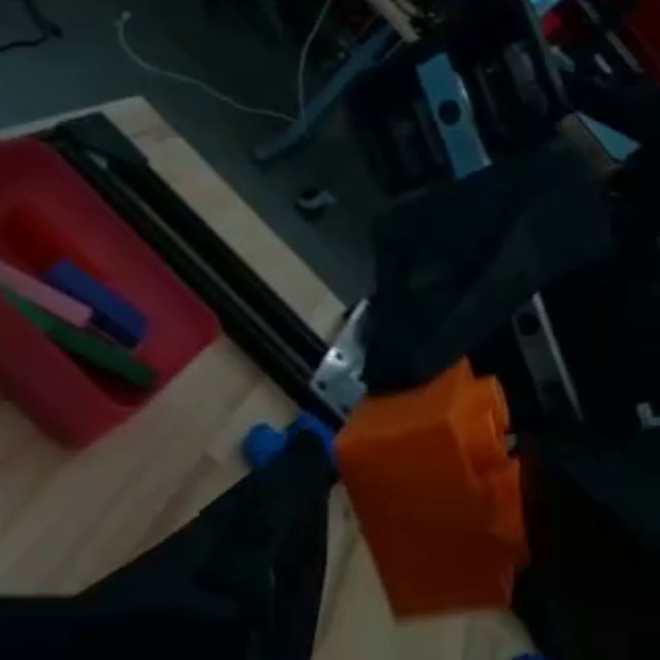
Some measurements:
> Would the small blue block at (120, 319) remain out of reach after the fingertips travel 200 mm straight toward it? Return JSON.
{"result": true}
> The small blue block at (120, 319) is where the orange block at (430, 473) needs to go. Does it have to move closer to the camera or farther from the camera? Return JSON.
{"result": "farther"}
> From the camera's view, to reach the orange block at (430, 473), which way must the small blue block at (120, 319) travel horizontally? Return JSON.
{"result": "right"}
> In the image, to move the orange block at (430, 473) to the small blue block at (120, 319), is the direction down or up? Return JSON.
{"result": "up"}
